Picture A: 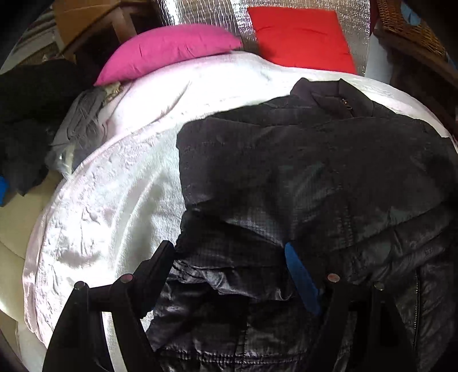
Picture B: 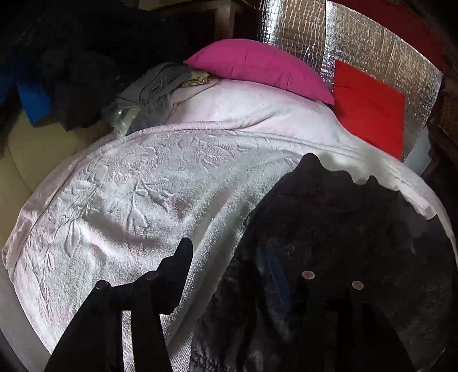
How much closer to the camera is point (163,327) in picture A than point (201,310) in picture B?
43 mm
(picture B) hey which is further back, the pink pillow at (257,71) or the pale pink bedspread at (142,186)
The pink pillow
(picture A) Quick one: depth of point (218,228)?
113 mm
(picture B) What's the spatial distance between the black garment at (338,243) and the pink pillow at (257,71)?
413 mm
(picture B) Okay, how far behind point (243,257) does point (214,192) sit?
99 mm
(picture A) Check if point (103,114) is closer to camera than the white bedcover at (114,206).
Nope
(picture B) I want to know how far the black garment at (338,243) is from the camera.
144 mm
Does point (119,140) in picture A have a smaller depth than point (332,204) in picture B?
Nope
